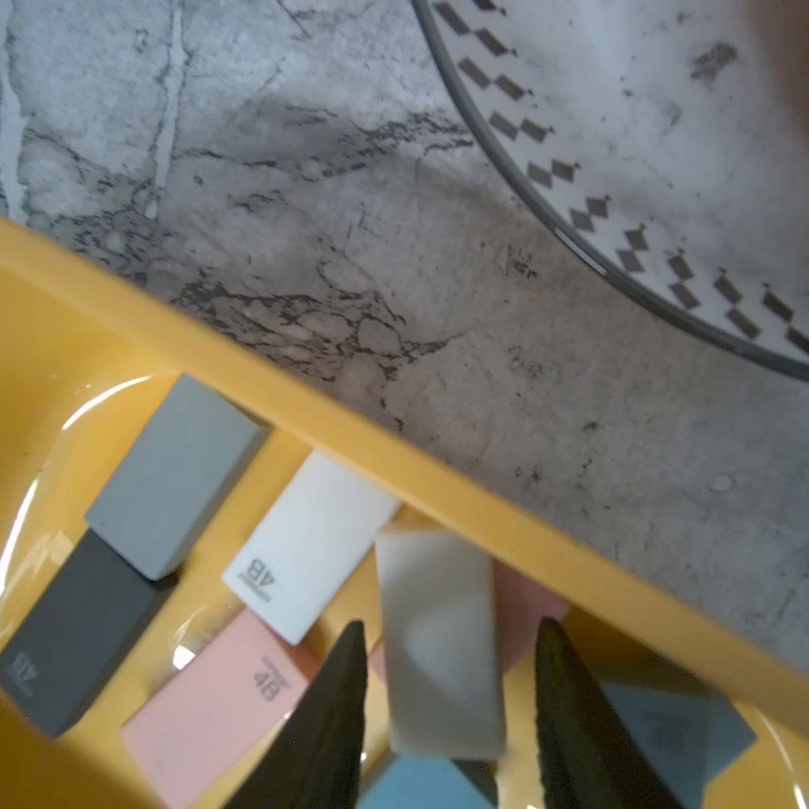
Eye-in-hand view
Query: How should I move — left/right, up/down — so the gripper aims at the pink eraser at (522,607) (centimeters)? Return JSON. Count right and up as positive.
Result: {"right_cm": 1.5, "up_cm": 0.0}
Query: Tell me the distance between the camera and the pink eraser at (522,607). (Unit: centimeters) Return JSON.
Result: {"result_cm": 10.4}
